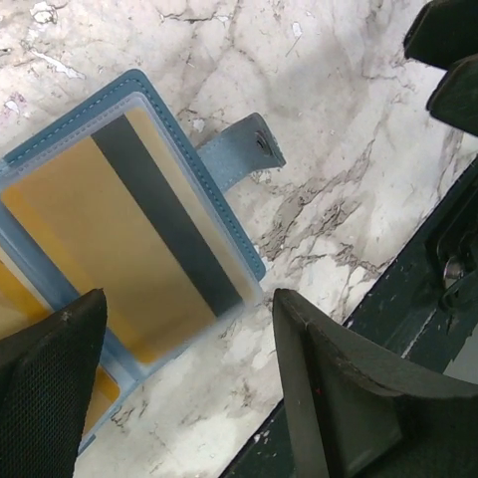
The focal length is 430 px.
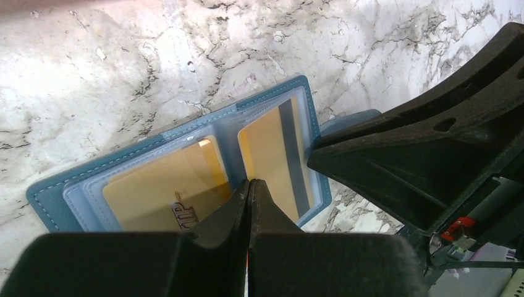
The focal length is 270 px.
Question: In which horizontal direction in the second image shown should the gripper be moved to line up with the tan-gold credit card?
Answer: Left

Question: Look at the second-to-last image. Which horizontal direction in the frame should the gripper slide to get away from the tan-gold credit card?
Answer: Right

